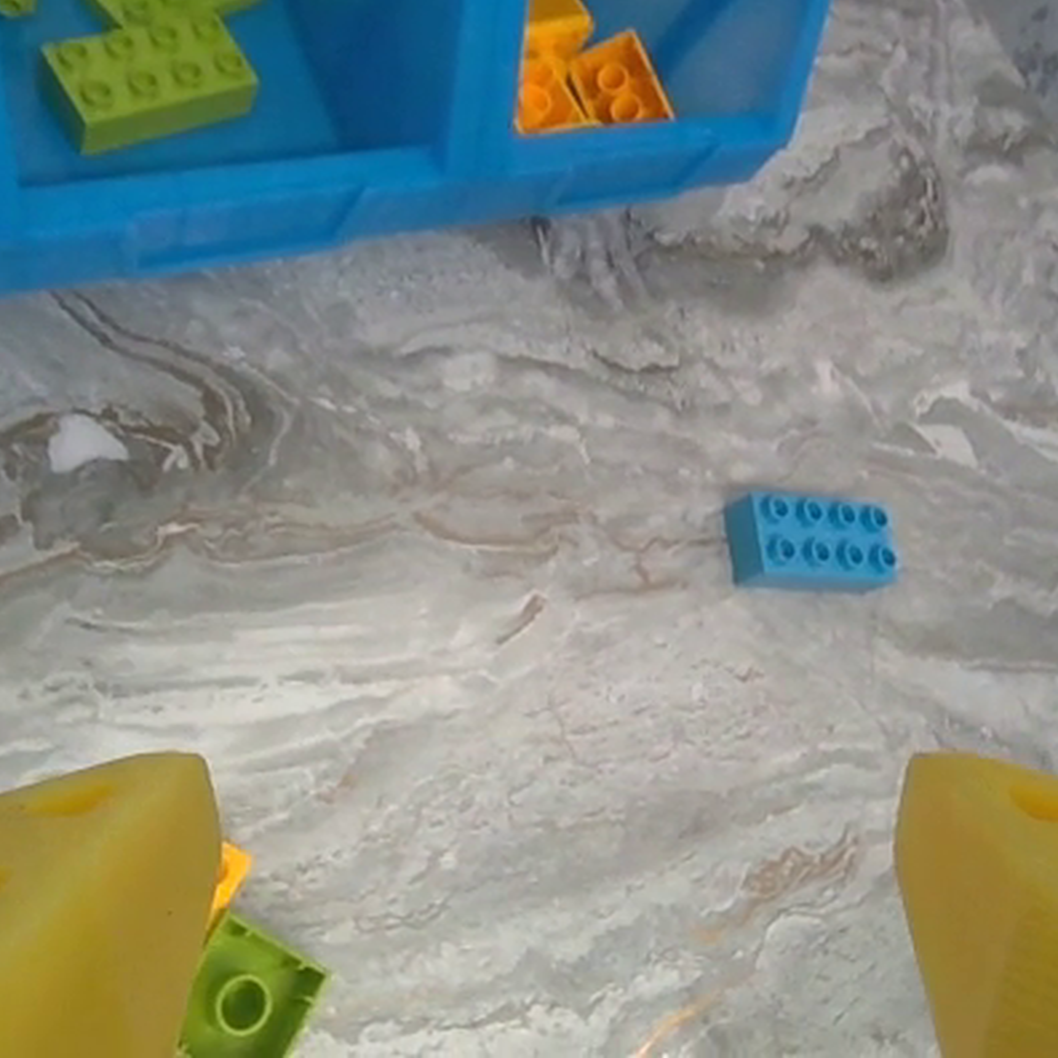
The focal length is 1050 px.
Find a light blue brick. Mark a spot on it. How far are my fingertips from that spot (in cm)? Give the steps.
Where the fingertips would meet: at (556, 812), depth ≈ 9.3 cm
Light blue brick: at (792, 543), depth ≈ 38.3 cm
Forward = object depth - fingertip depth = 38.3 - 9.3 = 29.0 cm
Right of the fingertips ≈ 9.0 cm
Down from the fingertips ≈ 1.1 cm
Straight-line distance = √(forward² + right² + down²) = √(29.0² + 9.0² + 1.1²) = 30.4 cm
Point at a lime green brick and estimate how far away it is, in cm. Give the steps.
Location: (134, 84)
Edge pixels: (50, 103), (246, 61)
Apparent size = √((246 - 50)² + (103 - 61)²) = 200 px
Actual size ≈ 6.6 cm
Distance = focal length · actual size / apparent size = 1050 · 6.6 / 200 = 34.6 cm
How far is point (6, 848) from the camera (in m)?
0.072
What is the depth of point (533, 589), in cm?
35.7
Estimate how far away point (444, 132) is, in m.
0.332
